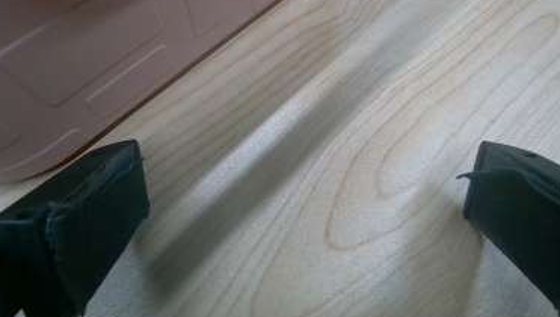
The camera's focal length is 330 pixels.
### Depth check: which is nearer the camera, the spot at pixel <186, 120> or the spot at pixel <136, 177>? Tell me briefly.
I'd say the spot at pixel <136, 177>.

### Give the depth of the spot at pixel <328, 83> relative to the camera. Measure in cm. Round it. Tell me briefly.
11cm or so.

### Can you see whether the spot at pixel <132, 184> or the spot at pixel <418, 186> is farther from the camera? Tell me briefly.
Farther: the spot at pixel <418, 186>

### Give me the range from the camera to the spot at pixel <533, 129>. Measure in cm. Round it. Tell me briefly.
I'd estimate 11cm.

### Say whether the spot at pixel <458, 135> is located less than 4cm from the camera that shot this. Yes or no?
No.

